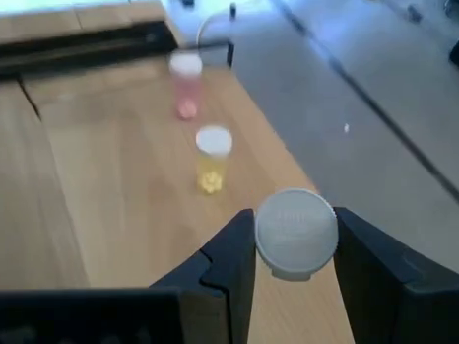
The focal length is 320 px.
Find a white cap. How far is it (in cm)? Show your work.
Location: (295, 219)
Opposite edges: (296, 189), (296, 280)
Apparent span = 280 - 189 = 91 px
True span: about 2.7 cm
Depth = focal length * true span / apparent span = 320 * 2.7 / 91 = 9.5 cm
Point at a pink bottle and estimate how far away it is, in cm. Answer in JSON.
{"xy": [185, 62], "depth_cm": 27.1}
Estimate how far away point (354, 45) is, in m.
2.218
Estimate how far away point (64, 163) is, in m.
0.264
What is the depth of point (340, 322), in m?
0.233
